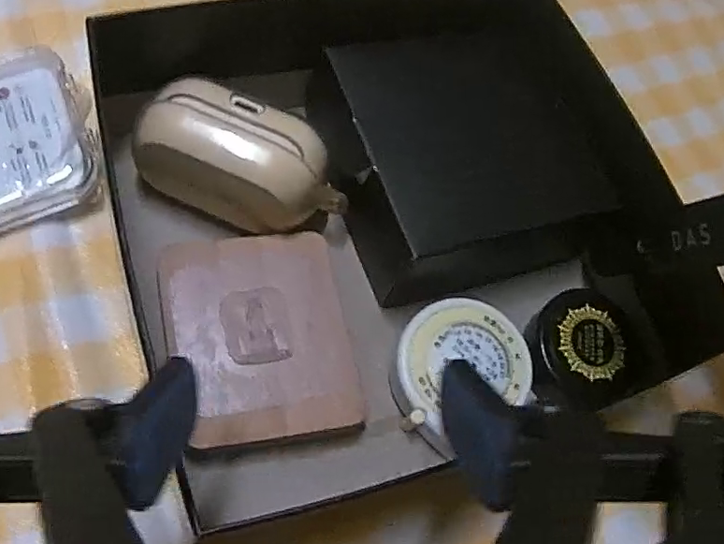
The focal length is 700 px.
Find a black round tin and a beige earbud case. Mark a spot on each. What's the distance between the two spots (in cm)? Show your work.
Black round tin: pixel (586, 342), depth ≈ 25.6 cm
Beige earbud case: pixel (229, 154), depth ≈ 24.7 cm
Offset across the image ≈ 15.3 cm
Depth offset = 25.6 - 24.7 = 0.9 cm
Total distance = sqrt(offset across the image^2 + depth offset^2) = sqrt(15.3^2 + 0.9^2) = 15.3 cm
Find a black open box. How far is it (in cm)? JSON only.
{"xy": [229, 11], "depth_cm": 25.3}
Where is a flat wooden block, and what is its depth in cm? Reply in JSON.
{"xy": [261, 342], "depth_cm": 23.2}
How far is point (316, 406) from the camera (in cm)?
22.3
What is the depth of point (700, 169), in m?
0.337
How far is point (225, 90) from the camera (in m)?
0.260
